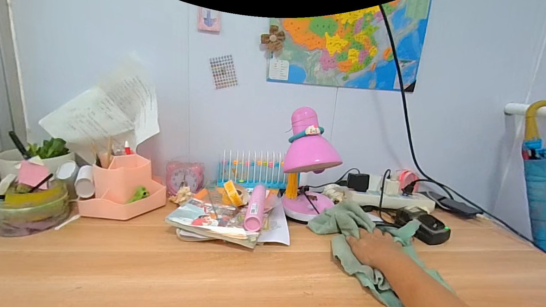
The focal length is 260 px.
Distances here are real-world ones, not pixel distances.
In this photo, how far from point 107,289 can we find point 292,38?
2.124 ft

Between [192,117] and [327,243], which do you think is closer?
[327,243]

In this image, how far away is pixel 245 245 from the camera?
488mm

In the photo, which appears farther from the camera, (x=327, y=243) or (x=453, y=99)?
(x=453, y=99)

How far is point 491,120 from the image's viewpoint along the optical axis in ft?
3.03

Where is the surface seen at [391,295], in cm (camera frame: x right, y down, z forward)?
(17.7, 21.3, 39.5)

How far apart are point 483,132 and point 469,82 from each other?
202 mm

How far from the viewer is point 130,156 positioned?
2.013 ft

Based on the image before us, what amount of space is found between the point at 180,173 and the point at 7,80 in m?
0.45

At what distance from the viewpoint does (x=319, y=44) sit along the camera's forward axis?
690 mm

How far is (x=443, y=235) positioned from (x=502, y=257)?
4.15 inches

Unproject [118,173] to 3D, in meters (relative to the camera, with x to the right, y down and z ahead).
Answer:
(-0.336, 0.044, 0.574)

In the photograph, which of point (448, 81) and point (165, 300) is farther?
point (448, 81)

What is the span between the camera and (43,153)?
61.7 cm

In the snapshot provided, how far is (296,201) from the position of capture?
0.65m

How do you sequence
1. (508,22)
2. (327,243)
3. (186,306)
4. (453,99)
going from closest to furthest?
(186,306) → (327,243) → (508,22) → (453,99)

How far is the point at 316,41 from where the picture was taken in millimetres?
686

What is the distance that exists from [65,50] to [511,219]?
4.717ft

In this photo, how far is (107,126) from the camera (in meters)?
0.67

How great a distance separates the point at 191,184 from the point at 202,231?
0.22 m

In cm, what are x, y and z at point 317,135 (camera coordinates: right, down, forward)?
(8.3, -3.4, 49.0)

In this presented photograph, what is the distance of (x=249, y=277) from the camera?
42.9 centimetres

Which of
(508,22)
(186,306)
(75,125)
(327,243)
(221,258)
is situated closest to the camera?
(186,306)
